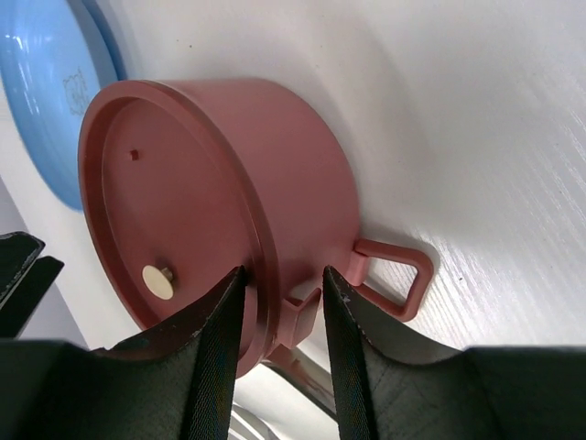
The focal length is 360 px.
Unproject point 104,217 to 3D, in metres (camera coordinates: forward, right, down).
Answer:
(0.210, -0.111, -0.003)

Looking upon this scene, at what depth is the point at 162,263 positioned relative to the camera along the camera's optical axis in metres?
0.187

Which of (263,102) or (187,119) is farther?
(263,102)

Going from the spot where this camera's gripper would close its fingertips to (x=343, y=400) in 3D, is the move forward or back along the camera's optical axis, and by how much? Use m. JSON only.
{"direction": "back", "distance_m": 0.053}

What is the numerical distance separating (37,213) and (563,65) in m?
0.604

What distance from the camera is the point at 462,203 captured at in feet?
0.471

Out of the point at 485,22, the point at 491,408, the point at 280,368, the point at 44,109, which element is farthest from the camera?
the point at 44,109

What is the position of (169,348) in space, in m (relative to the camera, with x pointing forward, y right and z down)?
(0.069, -0.024, 0.024)

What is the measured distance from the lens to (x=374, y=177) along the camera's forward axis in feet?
0.541

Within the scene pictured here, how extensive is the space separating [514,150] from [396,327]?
3.34 inches

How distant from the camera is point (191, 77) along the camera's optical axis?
222mm

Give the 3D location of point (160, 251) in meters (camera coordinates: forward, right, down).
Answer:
(0.185, -0.068, 0.015)

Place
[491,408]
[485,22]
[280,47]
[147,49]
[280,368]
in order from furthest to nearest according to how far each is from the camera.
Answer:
[147,49] → [280,368] → [280,47] → [485,22] → [491,408]

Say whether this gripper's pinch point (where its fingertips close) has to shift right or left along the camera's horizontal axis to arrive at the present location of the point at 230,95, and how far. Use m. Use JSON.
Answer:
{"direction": "left", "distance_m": 0.021}

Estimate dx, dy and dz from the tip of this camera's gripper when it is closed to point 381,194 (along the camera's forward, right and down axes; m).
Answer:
(0.016, 0.044, -0.033)

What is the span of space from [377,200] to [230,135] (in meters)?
0.077

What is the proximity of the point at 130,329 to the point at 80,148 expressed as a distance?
298 mm

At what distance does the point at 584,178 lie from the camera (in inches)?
4.61

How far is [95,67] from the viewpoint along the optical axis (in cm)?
23.8

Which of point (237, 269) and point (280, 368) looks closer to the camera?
point (237, 269)

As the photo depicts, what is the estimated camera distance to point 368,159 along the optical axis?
6.46 inches

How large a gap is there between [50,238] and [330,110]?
0.507 m

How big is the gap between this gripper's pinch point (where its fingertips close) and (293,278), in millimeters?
15

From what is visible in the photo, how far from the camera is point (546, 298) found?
0.135m

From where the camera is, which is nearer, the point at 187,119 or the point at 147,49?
the point at 187,119

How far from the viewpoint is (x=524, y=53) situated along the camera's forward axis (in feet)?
0.384
